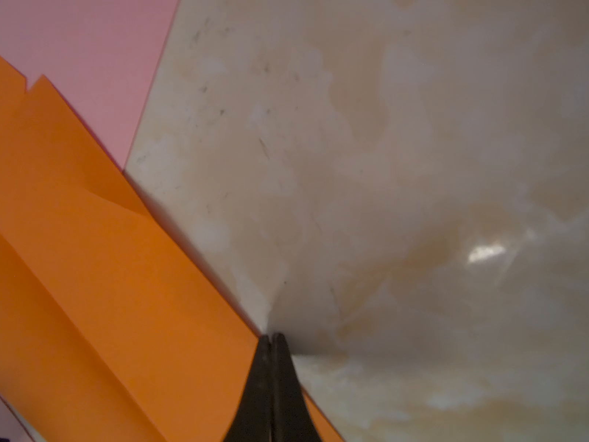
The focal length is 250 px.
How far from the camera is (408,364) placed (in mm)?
85

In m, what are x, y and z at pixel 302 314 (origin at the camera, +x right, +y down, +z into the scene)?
(0.002, 0.031, 0.091)

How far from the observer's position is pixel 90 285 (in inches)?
4.58

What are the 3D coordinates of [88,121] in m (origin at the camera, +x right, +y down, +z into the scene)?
(-0.084, -0.037, 0.091)

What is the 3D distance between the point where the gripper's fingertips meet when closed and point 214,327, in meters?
0.027

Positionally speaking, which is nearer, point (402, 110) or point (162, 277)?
point (402, 110)

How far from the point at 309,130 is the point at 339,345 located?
2.73 inches

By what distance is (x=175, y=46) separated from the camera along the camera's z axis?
7.3 centimetres

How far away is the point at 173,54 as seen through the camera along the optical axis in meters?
0.074

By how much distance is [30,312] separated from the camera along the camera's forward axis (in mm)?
141

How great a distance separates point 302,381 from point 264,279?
4.4 cm

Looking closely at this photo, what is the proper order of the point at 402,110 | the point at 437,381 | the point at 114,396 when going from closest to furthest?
the point at 402,110, the point at 437,381, the point at 114,396

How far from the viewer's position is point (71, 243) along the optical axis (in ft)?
0.363

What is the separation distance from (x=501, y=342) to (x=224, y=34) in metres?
0.112

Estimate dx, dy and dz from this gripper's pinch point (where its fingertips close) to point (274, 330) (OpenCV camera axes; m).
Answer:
(0.001, -0.008, 0.001)

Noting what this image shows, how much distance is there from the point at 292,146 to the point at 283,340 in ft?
0.209

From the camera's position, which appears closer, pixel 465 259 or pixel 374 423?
pixel 465 259

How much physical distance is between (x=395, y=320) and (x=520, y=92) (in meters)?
0.062

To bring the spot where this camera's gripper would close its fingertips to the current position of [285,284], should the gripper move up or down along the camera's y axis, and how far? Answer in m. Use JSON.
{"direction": "up", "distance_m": 0.027}

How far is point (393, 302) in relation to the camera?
8.0 cm

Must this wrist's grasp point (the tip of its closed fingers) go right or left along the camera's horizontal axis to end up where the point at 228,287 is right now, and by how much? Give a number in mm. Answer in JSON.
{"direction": "left", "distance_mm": 18}

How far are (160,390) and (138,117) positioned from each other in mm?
127

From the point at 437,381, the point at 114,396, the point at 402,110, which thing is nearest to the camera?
the point at 402,110

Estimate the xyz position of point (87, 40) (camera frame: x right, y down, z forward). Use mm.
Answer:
(-75, -61, 80)

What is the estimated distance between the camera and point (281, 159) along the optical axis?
0.247 ft

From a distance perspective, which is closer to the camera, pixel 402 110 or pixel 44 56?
pixel 402 110

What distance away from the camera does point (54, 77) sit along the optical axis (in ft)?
0.291
